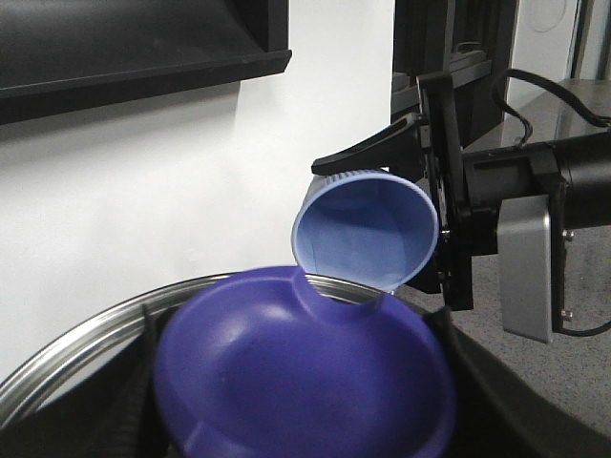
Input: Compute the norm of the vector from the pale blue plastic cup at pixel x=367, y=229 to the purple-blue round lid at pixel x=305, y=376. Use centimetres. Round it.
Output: Roughly 22 cm.
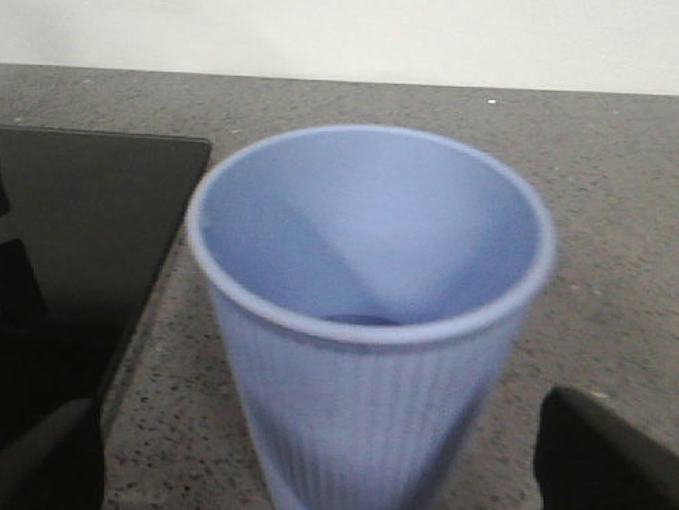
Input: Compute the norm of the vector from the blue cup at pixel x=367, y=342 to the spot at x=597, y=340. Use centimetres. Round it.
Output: Roughly 18 cm.
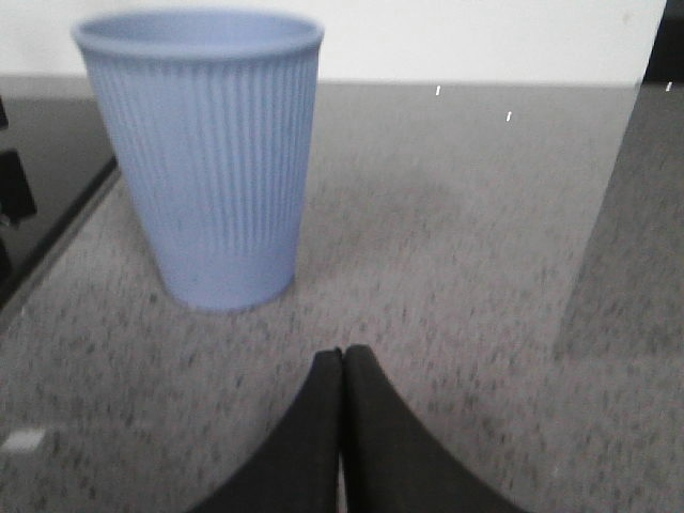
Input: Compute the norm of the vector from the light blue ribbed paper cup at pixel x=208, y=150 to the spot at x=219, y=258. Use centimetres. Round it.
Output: Roughly 5 cm.
